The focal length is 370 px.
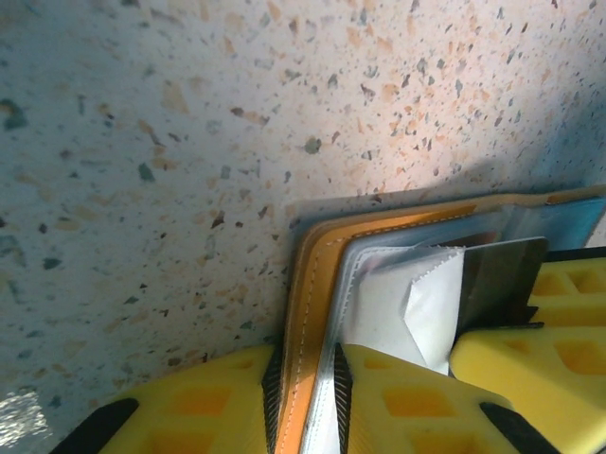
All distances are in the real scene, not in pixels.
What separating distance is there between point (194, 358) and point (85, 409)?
0.069ft

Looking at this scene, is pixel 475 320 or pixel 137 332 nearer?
pixel 137 332

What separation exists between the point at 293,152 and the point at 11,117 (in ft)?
0.137

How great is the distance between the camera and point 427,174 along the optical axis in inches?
3.74

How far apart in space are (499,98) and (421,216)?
0.040 metres

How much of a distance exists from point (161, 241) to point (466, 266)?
0.073 metres

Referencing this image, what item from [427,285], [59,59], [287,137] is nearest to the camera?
[59,59]

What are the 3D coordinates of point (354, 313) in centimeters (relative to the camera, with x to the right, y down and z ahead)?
(1.2, 2.1, 8.8)

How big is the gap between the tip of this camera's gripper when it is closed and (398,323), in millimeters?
25

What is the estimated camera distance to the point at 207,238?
0.220 feet

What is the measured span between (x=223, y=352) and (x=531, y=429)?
2.31 inches

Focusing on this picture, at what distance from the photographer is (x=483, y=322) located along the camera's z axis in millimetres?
107

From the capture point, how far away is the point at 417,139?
87 mm

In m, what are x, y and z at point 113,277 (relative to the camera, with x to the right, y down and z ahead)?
(-0.031, 0.008, 0.060)

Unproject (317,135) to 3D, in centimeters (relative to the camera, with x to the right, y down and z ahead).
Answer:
(0.3, -1.7, 7.1)

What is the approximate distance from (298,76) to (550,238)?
0.424 ft

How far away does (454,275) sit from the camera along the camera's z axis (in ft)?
0.304

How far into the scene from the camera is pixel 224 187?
0.064m

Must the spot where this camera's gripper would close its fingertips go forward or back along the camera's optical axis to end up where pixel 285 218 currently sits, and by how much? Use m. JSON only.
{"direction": "back", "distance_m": 0.018}

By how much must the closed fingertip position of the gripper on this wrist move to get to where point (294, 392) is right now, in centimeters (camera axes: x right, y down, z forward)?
(-0.3, 0.8, 0.0)

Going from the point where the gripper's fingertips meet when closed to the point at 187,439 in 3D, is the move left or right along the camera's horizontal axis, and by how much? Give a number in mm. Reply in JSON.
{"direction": "left", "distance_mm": 19}

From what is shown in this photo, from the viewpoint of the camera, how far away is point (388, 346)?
9.6cm

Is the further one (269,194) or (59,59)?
(269,194)

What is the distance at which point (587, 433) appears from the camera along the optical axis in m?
0.083

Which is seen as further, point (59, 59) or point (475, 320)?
point (475, 320)

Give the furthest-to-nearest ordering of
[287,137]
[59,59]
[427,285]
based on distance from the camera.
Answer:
[427,285] → [287,137] → [59,59]

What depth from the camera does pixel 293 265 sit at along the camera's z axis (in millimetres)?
82
